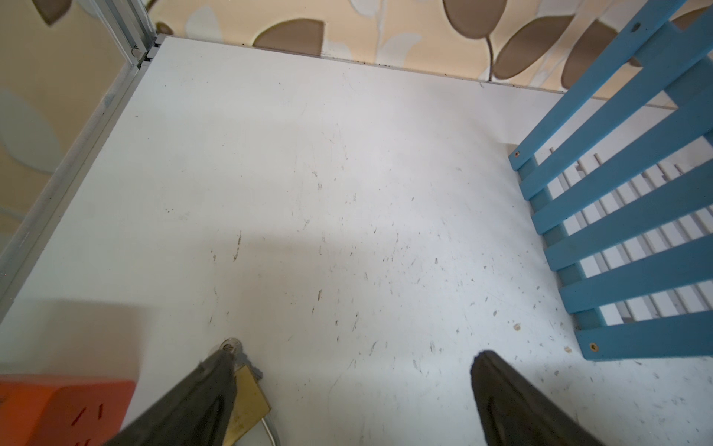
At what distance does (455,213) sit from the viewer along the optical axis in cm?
25.3

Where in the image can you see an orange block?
(57, 409)

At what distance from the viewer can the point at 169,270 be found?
0.188 m

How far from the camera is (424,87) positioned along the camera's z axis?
34.0cm

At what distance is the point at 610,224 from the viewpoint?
18.9cm

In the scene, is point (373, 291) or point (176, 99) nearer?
point (373, 291)

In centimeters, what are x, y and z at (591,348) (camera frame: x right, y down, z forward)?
(19.0, 9.6, 20.0)

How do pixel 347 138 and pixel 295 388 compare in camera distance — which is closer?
pixel 295 388

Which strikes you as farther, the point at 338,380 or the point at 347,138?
the point at 347,138

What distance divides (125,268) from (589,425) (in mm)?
360

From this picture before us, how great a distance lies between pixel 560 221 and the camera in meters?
0.236

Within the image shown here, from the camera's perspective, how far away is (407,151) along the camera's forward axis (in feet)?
0.925

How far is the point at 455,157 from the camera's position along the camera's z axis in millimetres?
289

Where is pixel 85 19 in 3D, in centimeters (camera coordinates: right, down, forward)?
(-29.7, -20.7, 27.2)

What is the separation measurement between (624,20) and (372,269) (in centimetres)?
48.5

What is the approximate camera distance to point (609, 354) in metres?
0.188

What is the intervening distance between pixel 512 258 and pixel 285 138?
25.4cm

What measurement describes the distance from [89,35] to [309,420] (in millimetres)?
430
